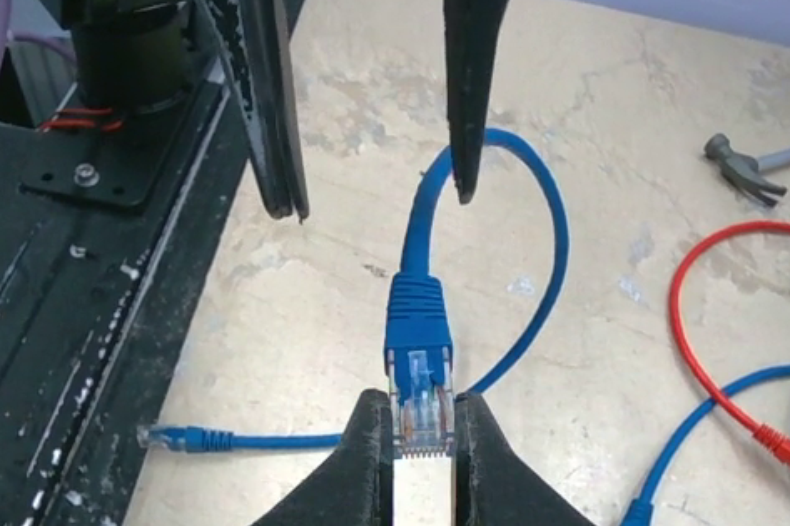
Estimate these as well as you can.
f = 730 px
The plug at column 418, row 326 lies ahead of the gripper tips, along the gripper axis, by 1.4 cm.
